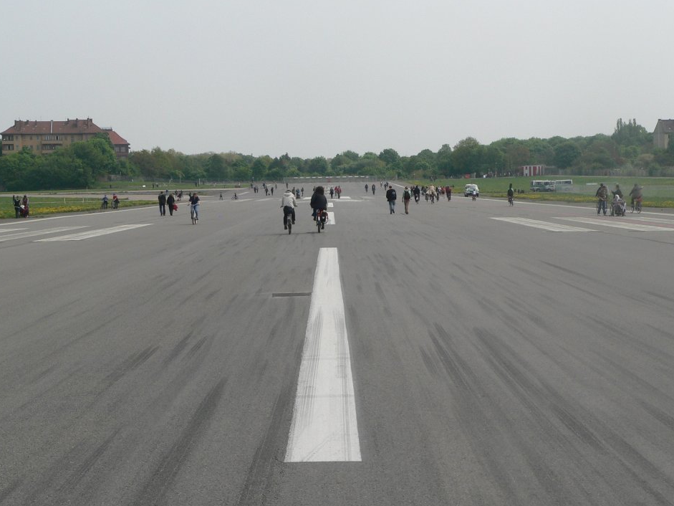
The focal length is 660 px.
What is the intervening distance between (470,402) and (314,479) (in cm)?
169

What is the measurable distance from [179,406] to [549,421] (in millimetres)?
2698

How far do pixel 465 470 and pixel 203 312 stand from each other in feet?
18.9

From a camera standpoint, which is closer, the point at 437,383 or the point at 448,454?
the point at 448,454

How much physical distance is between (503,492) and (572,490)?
1.24 feet

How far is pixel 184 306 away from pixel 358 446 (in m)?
5.77

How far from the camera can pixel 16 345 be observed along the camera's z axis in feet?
23.3

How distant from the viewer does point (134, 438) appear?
4330 millimetres

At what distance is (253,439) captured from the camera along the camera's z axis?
428 centimetres

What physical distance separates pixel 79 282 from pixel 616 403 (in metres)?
10.0

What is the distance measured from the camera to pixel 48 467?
12.8 feet

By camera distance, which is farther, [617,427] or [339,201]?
[339,201]

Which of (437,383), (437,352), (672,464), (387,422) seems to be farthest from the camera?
(437,352)

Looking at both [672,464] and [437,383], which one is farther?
[437,383]

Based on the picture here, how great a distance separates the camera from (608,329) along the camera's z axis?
759 cm

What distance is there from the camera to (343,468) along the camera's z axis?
12.7 feet

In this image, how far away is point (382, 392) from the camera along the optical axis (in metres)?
5.26

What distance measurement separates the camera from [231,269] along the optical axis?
14.0m

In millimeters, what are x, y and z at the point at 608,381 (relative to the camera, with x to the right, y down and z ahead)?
(2275, 1078, 5511)

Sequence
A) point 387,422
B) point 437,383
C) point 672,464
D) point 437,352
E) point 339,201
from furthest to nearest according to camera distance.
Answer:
point 339,201
point 437,352
point 437,383
point 387,422
point 672,464

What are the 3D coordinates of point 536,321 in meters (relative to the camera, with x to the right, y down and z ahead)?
(2.46, 0.84, 8.07)

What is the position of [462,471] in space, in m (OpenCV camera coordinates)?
(0.72, 1.25, 3.78)

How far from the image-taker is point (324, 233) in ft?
80.9
